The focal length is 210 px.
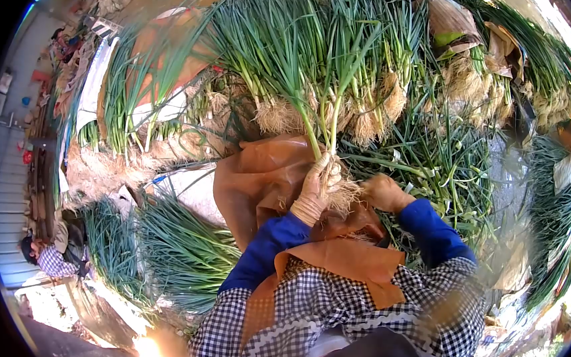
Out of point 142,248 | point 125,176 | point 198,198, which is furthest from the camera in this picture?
point 142,248

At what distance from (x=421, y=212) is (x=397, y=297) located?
10.32 inches

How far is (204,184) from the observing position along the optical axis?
926 mm

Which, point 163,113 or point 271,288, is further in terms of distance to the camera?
point 163,113

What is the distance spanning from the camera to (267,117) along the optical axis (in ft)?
1.679

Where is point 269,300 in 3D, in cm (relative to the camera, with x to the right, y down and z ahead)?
(-2.5, 17.7, 26.1)

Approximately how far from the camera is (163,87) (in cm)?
60.8

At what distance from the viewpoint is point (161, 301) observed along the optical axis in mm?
1068

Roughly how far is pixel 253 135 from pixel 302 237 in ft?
1.378

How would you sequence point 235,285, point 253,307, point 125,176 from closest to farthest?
point 253,307, point 235,285, point 125,176

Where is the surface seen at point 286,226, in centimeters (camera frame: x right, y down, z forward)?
(0.1, 10.0, 41.9)

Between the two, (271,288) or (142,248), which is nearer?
(271,288)

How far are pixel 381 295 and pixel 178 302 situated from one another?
1260 mm

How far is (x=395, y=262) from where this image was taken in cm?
27.4

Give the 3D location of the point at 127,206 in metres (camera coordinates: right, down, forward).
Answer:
(-1.110, 0.200, 1.107)

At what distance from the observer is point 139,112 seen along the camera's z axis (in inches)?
23.43

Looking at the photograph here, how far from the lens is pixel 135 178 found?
0.668 m

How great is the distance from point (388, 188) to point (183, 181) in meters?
0.907

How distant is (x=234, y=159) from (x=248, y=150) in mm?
99

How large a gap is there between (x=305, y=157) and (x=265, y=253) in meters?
0.233

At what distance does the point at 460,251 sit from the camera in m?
0.295

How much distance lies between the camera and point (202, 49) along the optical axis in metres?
0.589

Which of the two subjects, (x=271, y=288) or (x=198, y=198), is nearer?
(x=271, y=288)
